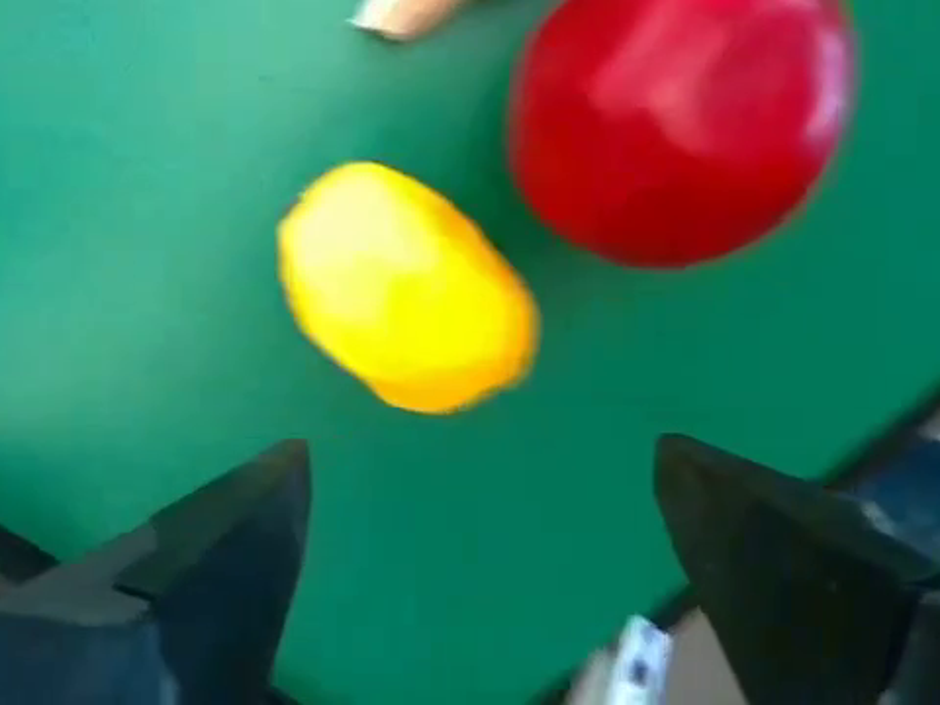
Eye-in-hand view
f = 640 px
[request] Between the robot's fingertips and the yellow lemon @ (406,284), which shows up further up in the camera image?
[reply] In the camera image, the yellow lemon @ (406,284) appears further up.
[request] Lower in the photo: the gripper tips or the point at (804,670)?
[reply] The point at (804,670) is lower in the photo.
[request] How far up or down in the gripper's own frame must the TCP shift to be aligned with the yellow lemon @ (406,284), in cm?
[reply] Shift 2.2 centimeters up.
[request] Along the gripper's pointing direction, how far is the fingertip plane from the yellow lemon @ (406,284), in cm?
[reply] Something like 4.6 centimeters.
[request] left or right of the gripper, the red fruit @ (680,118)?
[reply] right
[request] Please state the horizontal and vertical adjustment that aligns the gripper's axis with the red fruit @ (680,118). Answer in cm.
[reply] You'd move 3.8 centimeters right and 5.8 centimeters up.
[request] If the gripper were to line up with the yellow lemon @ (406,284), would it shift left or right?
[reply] Left for the yellow lemon @ (406,284).
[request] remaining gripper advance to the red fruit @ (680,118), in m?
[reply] 0.030 meters from the fingertips.
